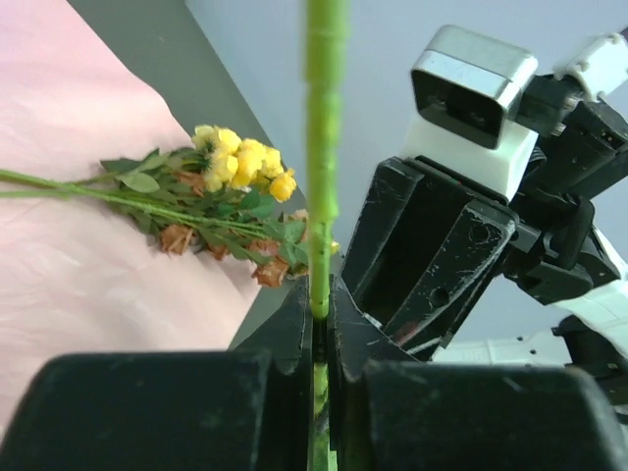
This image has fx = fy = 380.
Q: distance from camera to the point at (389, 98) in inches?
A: 27.1
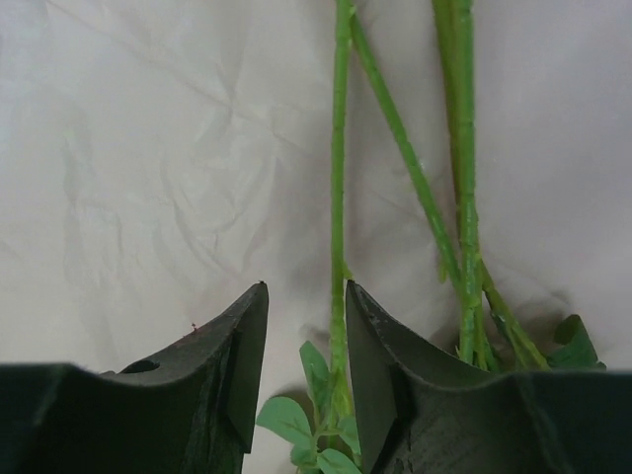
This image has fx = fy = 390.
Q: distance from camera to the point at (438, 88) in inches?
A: 5.6
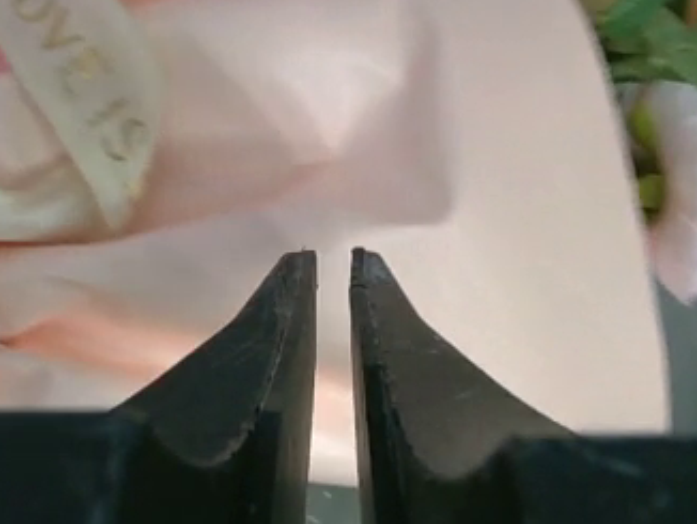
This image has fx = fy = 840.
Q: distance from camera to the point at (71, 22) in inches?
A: 6.3
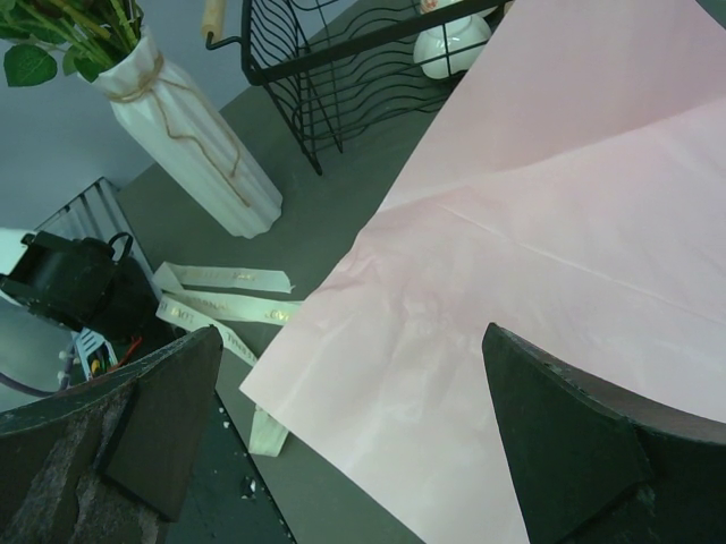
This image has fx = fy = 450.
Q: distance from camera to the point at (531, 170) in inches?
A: 18.2
